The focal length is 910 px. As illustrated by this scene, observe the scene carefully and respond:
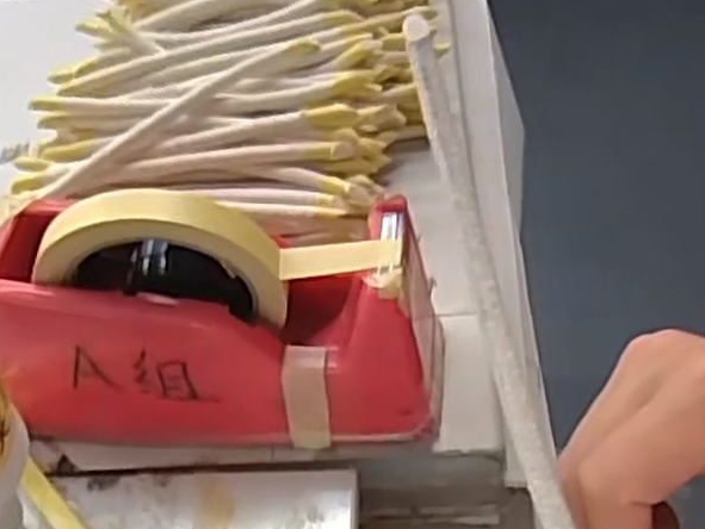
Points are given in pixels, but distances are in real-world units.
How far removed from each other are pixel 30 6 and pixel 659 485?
62.7cm

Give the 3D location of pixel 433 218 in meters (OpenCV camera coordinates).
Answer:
(0.044, -0.025, 0.503)

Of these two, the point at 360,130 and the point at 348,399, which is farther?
the point at 360,130

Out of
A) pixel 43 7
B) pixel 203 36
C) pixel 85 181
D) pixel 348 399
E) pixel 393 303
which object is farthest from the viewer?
pixel 43 7

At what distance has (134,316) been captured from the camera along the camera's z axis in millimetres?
369

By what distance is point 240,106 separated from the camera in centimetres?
50.6

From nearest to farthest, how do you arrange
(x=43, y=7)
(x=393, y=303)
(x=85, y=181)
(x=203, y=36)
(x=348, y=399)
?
1. (x=393, y=303)
2. (x=348, y=399)
3. (x=85, y=181)
4. (x=203, y=36)
5. (x=43, y=7)

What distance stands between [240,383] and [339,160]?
15.1 centimetres

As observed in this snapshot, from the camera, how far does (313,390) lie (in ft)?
1.268

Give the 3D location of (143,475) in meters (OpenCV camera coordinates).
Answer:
(-0.095, 0.096, 0.412)

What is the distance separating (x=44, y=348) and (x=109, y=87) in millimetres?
214

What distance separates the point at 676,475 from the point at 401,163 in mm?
316

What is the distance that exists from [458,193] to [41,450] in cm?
25.1

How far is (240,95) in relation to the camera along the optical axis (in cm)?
51.1

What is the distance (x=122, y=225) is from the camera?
34.8 cm

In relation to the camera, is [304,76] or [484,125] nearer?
[304,76]

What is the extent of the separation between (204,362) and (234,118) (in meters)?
0.171

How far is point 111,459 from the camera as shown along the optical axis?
1.381ft

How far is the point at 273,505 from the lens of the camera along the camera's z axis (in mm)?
393

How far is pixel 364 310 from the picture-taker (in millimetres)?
357

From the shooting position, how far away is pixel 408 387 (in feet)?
1.282

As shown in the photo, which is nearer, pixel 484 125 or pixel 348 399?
pixel 348 399

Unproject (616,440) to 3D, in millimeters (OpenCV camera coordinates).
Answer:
(76, 51, 265)
